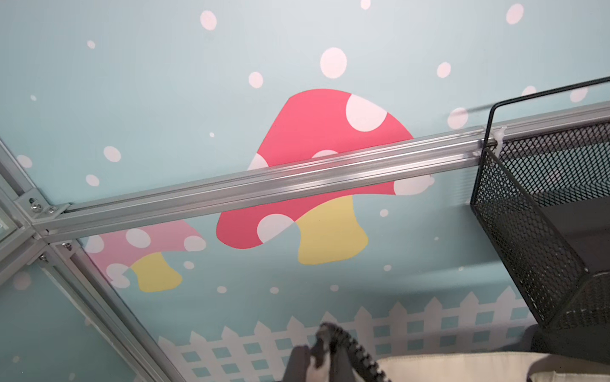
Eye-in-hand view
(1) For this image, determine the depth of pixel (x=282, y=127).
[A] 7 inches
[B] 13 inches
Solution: [B]
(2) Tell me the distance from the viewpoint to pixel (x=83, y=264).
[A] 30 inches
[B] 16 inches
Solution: [B]
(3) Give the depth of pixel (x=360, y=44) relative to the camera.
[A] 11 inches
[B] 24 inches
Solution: [A]
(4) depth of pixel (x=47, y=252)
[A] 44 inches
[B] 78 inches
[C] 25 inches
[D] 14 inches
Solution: [D]
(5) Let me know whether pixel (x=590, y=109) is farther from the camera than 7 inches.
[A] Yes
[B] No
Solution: [A]
